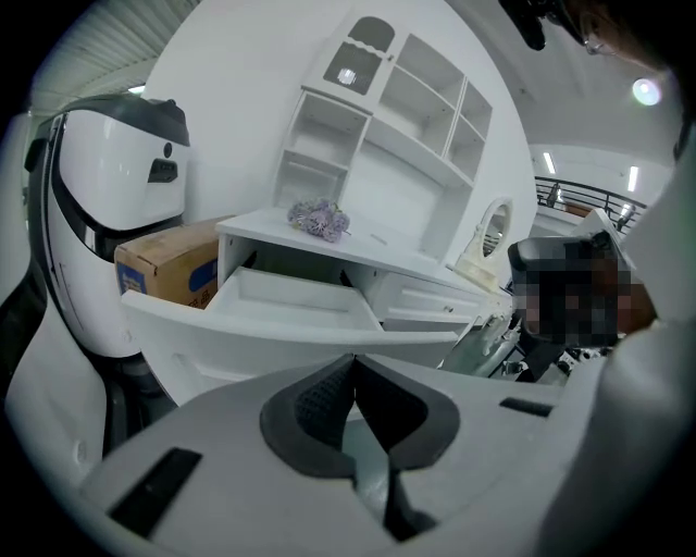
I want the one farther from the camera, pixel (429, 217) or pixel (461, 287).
pixel (429, 217)
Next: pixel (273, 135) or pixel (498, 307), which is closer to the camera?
pixel (273, 135)
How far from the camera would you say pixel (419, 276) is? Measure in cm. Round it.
43
